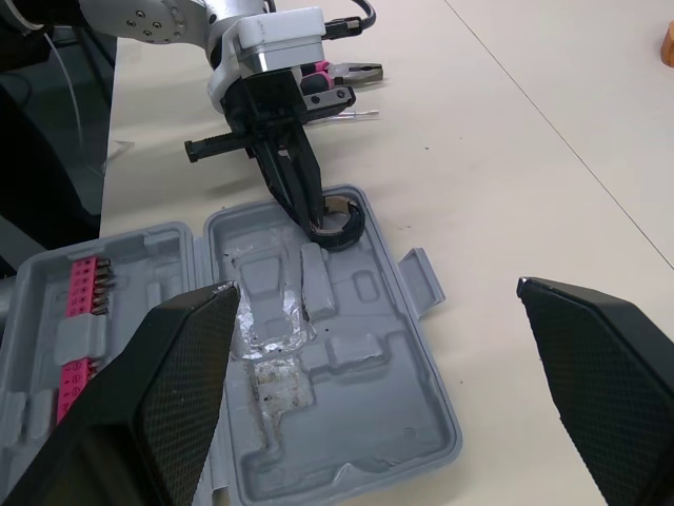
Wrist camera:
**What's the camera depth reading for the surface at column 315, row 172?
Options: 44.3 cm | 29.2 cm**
29.2 cm

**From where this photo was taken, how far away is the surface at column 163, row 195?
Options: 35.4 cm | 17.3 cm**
35.4 cm

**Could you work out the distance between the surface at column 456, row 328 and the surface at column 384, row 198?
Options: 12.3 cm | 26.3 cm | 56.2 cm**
12.3 cm

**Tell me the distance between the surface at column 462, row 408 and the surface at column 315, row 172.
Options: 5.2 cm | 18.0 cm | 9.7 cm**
18.0 cm

